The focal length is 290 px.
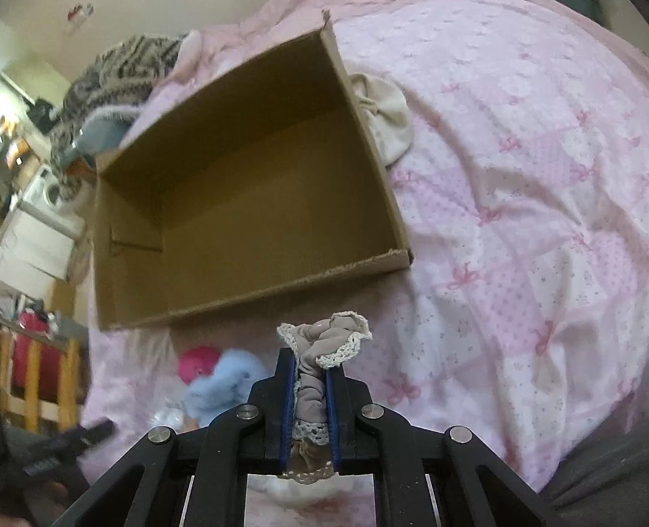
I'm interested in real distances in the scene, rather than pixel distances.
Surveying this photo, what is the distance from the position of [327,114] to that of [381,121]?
63 mm

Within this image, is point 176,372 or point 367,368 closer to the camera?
point 367,368

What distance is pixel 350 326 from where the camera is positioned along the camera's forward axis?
0.118 meters

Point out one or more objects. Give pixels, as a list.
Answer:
- beige lace-trimmed fabric scrunchie (322, 349)
- open brown cardboard box (359, 261)

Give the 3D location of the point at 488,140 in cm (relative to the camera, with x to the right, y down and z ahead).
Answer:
(17.0, -13.0, 24.0)

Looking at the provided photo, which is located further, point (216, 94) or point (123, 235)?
point (123, 235)

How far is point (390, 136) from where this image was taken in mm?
280

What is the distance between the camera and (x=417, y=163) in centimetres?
27.1

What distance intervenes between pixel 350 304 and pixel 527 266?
0.466ft

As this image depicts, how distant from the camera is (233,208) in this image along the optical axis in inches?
11.40

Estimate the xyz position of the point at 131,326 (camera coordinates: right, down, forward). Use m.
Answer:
(-0.168, 0.052, 0.202)

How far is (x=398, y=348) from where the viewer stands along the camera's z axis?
184 millimetres

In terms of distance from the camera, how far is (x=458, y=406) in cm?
14.6

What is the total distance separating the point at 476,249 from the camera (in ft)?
0.647

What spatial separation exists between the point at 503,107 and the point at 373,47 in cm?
31.0

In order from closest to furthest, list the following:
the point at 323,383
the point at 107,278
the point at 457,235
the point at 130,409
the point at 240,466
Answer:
the point at 240,466
the point at 323,383
the point at 457,235
the point at 107,278
the point at 130,409

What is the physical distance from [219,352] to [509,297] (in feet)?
0.825

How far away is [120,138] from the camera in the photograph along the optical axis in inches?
21.25
